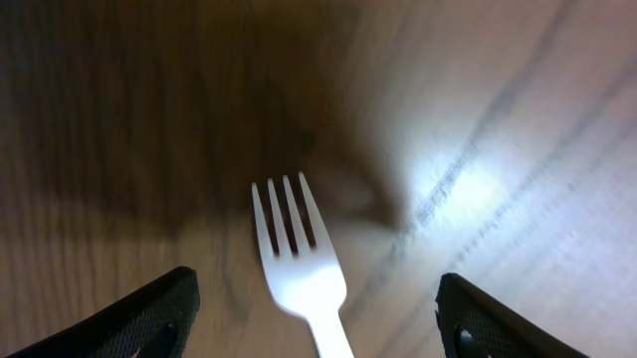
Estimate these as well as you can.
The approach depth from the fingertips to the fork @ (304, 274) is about 2 cm.
